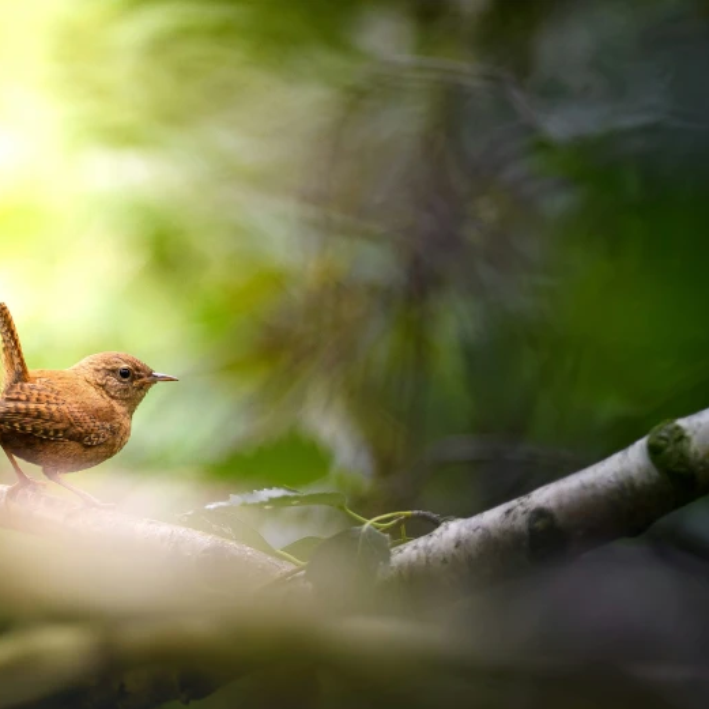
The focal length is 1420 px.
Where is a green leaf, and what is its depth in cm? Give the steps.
Position in the image: (281, 500)
Edges: (206, 506), (344, 497)
Apparent span = √((344 - 206)² + (506 - 497)²) = 138 px
True span ≈ 5.0 cm
Distance = focal length · true span / apparent span = 1420 · 5.0 / 138 = 51.4 cm
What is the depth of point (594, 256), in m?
0.70
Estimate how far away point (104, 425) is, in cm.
52.1
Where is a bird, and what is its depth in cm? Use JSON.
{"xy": [63, 408], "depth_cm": 51.3}
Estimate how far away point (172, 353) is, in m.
0.67
